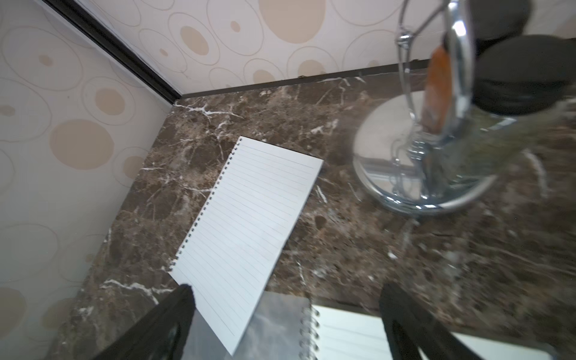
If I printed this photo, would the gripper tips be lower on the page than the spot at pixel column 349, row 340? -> No.
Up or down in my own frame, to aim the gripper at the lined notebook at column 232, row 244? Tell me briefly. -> Shift down.
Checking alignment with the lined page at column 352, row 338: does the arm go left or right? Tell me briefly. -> Pretty sure it's right.
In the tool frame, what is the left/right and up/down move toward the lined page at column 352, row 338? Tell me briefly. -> Shift 0.065 m to the right and 0.132 m down.
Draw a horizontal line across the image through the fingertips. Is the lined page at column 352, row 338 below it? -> Yes.
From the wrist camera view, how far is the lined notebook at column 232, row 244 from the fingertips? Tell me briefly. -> Looks like 0.224 m.
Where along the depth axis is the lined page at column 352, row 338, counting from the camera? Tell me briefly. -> It's 0.198 m away.
